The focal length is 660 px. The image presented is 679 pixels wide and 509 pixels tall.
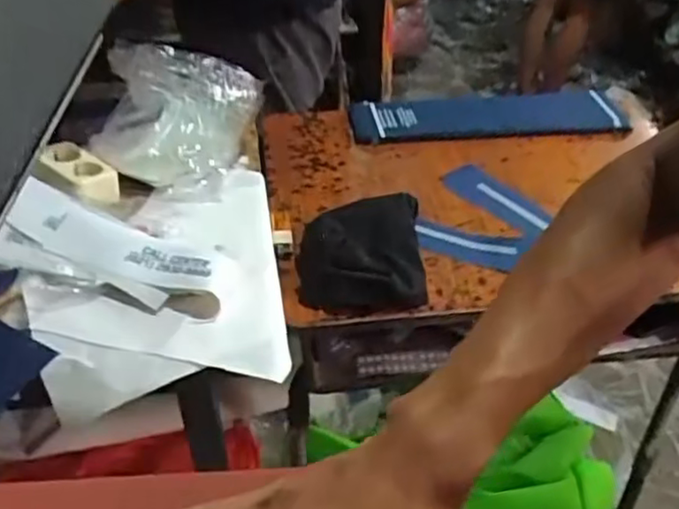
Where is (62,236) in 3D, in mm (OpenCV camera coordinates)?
(-285, -19, 689)

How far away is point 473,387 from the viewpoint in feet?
1.160

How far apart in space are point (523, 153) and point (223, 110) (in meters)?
0.424

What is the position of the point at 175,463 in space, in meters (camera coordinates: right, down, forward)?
(-0.236, 0.301, 0.957)

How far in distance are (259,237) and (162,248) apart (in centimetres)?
11.6

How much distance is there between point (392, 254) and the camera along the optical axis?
2.424 feet

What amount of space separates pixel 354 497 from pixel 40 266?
459 millimetres

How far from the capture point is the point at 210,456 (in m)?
0.984

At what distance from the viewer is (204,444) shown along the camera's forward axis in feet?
3.196

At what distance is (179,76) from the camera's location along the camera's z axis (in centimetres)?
77.8

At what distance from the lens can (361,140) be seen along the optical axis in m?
0.945

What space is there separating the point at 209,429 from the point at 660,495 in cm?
87.1

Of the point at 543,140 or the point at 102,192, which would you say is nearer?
the point at 102,192

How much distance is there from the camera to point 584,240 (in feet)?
1.270

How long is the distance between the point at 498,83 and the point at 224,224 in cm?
209.7

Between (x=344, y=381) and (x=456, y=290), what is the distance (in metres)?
0.181

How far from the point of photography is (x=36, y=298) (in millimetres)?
648

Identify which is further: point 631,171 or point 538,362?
point 631,171

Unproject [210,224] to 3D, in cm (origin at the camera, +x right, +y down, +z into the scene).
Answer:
(-14.1, -3.3, 72.9)

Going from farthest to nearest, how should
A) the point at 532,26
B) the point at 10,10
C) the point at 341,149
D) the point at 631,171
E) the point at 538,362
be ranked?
the point at 532,26, the point at 341,149, the point at 631,171, the point at 538,362, the point at 10,10

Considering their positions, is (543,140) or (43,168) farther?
(543,140)

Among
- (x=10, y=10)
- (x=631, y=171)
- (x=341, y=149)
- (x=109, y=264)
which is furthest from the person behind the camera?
(x=341, y=149)

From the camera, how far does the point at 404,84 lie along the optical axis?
2691 mm
